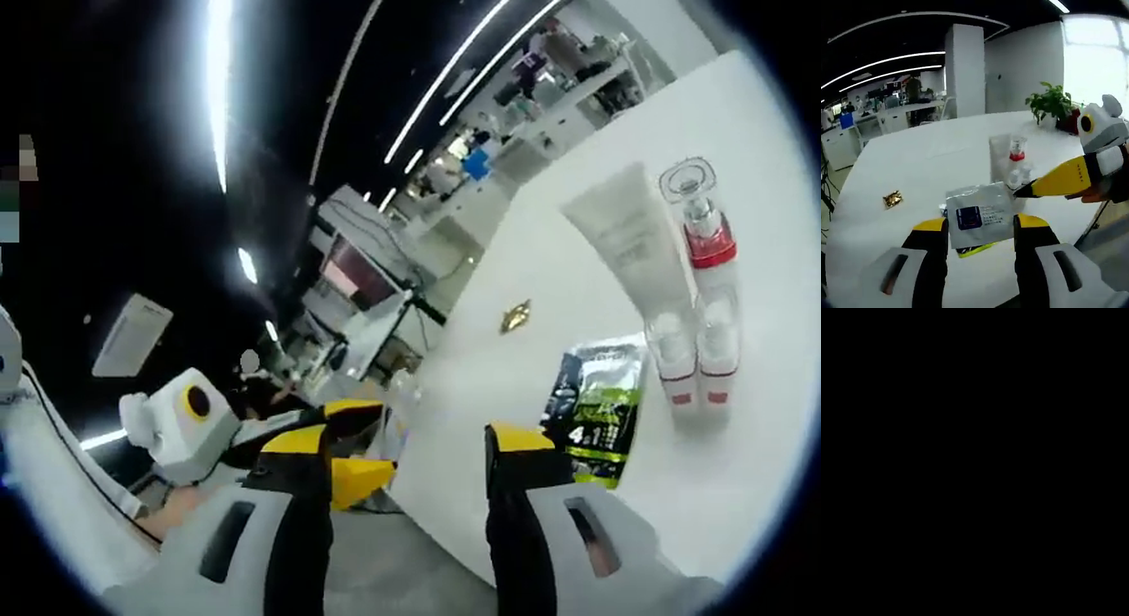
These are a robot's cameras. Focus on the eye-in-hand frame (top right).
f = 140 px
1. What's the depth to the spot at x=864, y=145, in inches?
The camera is 59.0 inches from the spot at x=864, y=145.
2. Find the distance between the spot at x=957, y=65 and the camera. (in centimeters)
Its depth is about 238.2 centimeters.
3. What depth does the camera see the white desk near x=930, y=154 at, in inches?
It's 24.0 inches away.
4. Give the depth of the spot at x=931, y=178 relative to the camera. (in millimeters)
454 millimeters, roughly.
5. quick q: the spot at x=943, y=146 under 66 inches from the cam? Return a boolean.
true
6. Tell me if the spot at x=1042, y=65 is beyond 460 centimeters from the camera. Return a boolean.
false
